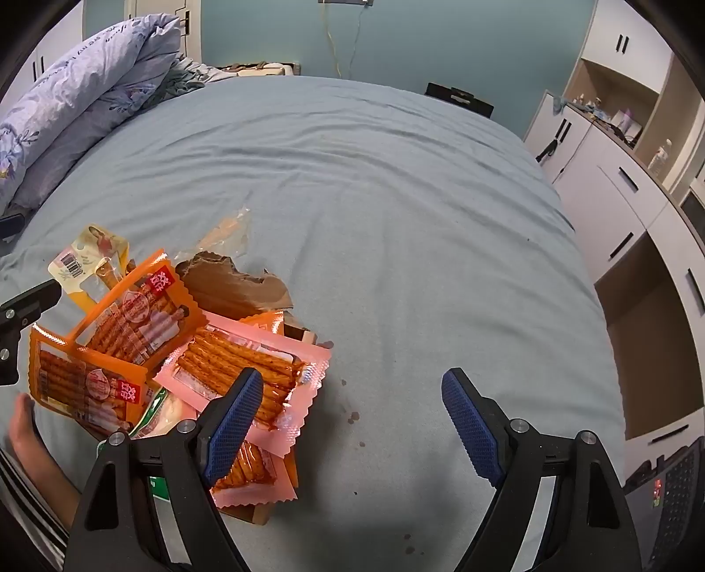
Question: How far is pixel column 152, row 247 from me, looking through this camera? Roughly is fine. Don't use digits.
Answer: twenty-six centimetres

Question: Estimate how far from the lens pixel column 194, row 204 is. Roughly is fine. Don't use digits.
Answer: thirty centimetres

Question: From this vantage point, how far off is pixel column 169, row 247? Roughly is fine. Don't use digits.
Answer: twenty-seven centimetres

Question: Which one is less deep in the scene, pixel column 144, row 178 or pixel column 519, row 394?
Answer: pixel column 519, row 394

